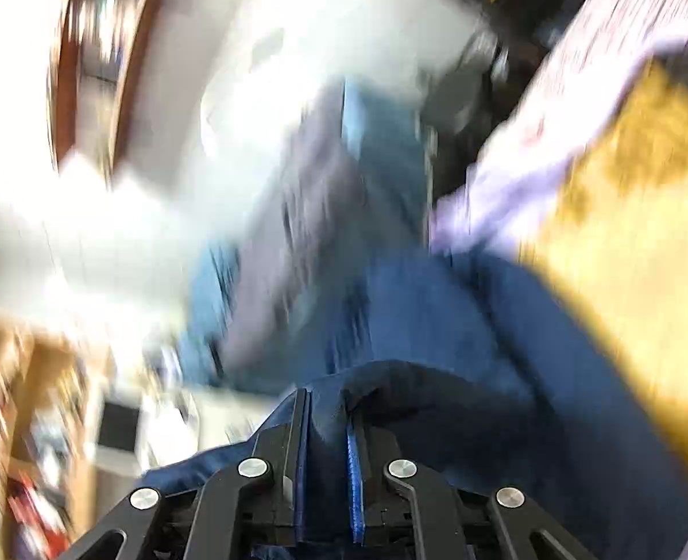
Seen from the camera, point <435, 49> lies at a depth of one hundred eight centimetres.
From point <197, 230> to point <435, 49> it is one hundred fifty-five centimetres.
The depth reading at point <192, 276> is two hundred twenty-five centimetres.
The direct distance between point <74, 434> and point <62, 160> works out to one hundred forty-six centimetres.
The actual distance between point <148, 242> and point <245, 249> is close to sixty-seven centimetres.
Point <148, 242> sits one hundred ninety-seven centimetres from the camera.
